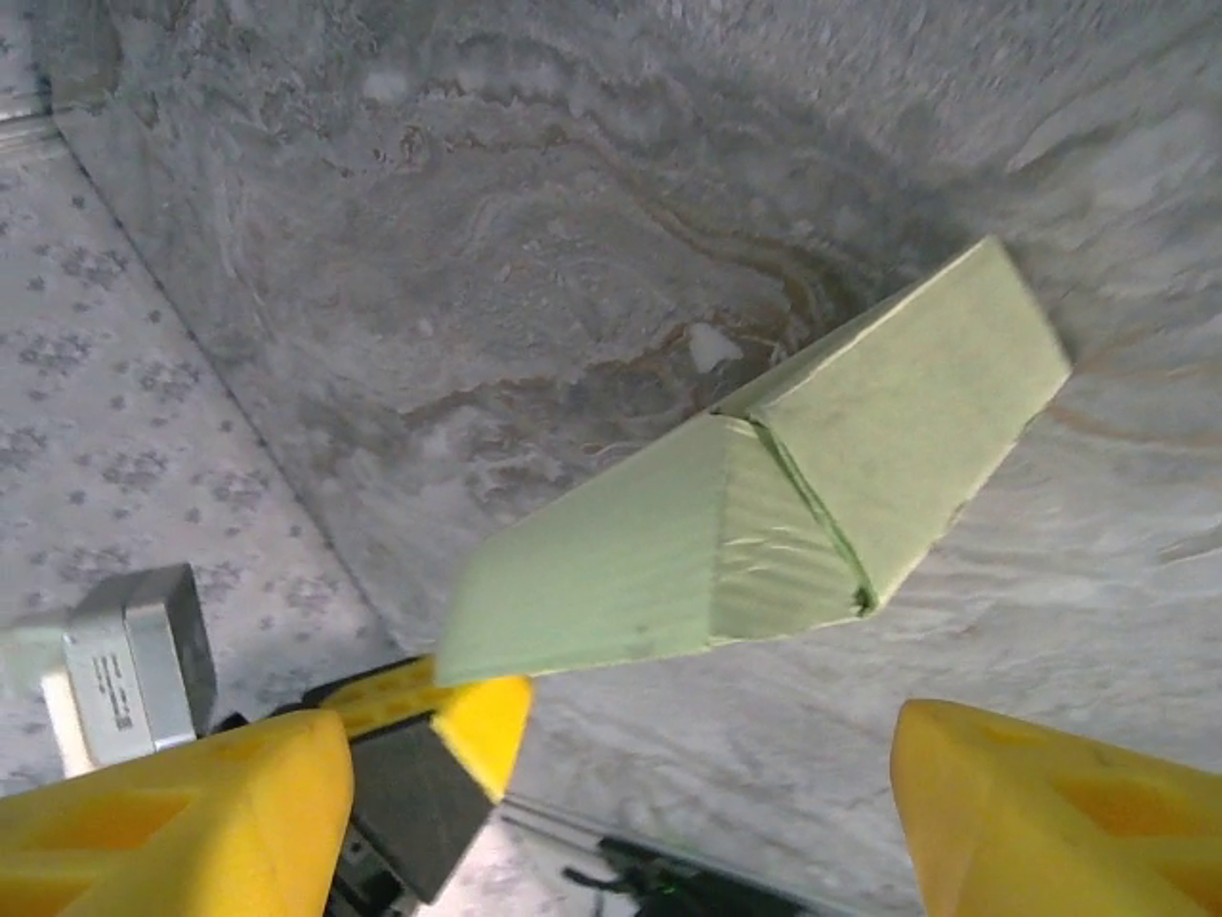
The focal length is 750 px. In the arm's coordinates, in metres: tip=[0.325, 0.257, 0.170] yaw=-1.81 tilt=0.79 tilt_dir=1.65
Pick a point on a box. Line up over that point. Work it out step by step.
Box: at (764, 516)
Spot straight below the gripper: (818, 549)
Offset right in the image ≈ -0.008 m
Offset up in the image ≈ 0.003 m
Image right, in the arm's axes = (cos(yaw), sin(yaw)) = (cos(-1.81), sin(-1.81)) = (-0.237, -0.972)
Image up, in the arm's axes = (-sin(yaw), cos(yaw)) = (0.972, -0.237)
Move = offset right * image right + offset up * image up = -0.008 * (-0.237, -0.972) + 0.003 * (0.972, -0.237) = (0.005, 0.007) m
Target = tip + move = (0.325, 0.257) + (0.005, 0.007) = (0.330, 0.264) m
Distance to move = sqrt(0.005^2 + 0.007^2) = 0.009 m
Lined up before the move (within 0.02 m)? 0.009 < 0.02, so yes
